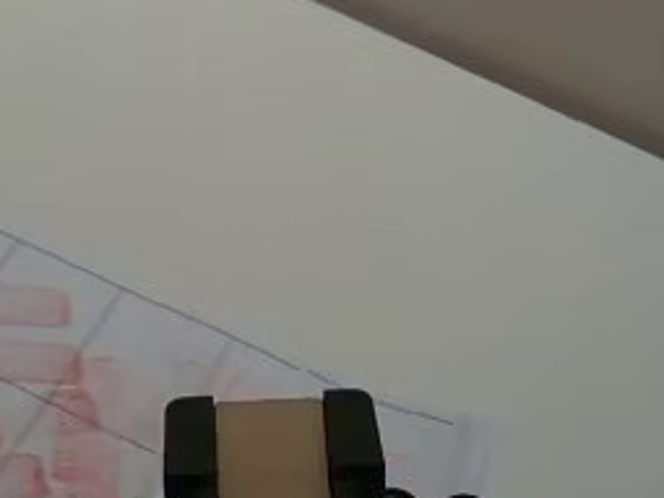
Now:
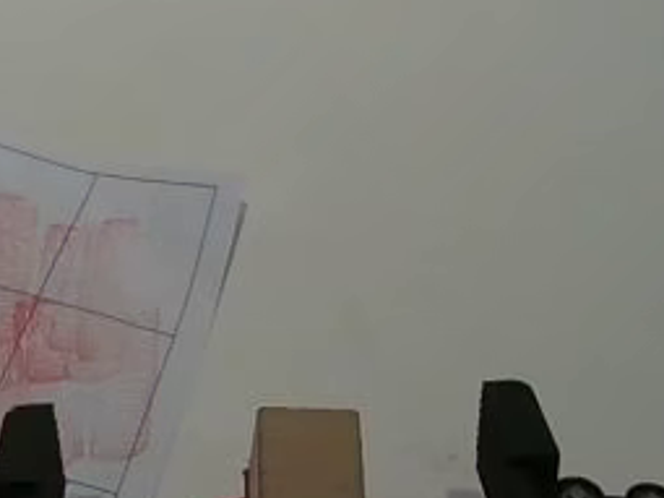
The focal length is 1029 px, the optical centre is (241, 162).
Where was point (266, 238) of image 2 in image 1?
[508, 486]
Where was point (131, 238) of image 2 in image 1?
hidden
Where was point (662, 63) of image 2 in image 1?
out of view
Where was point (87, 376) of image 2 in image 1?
out of view
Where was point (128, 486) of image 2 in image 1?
out of view
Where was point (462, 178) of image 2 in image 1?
out of view
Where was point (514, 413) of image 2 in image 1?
on the gripper
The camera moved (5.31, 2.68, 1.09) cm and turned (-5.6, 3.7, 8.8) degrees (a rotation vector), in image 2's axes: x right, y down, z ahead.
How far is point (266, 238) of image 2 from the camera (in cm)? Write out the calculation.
Same point in image 1: (508, 486)
Lens distortion: small
Corrected for the turn = (508, 486) rotated by (5.6, -3.7, -8.8) degrees = (470, 337)
Shift in x = 470 − 266 = 204 px
Pixels from centre = 470 − 241 = 229 px
Depth = (focal length × move right − pixels from centre × move ahead) ÷ shift = (1029 × 5.31 − 229 × 1.09) ÷ 204 = (5463.99 − 249.61) ÷ 204 = 5214.38 ÷ 204 = 25.6 cm
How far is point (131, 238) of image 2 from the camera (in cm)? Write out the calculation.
Same point in image 1: hidden, so can't triangulate
Depth by eye ≈ 25.1 cm
